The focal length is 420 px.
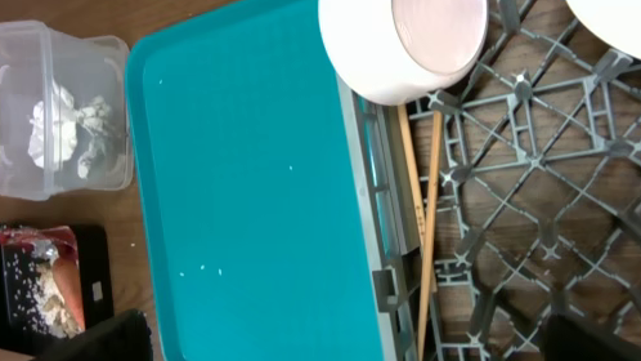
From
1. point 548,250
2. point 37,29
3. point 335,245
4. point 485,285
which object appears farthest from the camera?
point 37,29

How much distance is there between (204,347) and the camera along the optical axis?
19.58 inches

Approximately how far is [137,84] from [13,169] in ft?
0.971

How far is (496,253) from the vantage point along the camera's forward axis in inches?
12.84

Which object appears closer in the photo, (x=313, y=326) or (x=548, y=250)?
(x=548, y=250)

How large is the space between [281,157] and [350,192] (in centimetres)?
8.4

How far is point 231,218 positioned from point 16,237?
0.391 metres

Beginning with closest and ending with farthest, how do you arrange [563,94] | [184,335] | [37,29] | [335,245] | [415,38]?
[415,38] → [563,94] → [335,245] → [37,29] → [184,335]

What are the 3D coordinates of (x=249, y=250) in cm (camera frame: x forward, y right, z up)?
(45.4, -7.6, -7.5)

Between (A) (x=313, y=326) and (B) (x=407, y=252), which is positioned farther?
(A) (x=313, y=326)

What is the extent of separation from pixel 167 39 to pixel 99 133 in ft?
0.438

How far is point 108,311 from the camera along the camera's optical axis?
57.3cm

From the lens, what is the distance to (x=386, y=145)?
1.027ft

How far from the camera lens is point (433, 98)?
0.878 feet

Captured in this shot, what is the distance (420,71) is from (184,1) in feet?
1.122

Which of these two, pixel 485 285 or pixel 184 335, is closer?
pixel 485 285

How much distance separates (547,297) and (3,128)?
75.8 cm

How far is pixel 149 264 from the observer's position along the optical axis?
0.512 meters

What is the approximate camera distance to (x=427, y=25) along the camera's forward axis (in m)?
0.244

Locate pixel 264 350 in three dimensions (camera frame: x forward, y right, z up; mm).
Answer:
(454, -60, -182)

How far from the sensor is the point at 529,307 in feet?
1.039

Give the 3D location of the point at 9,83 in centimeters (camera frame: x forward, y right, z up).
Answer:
(64.1, -45.7, 14.3)

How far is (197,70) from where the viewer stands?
1.551ft
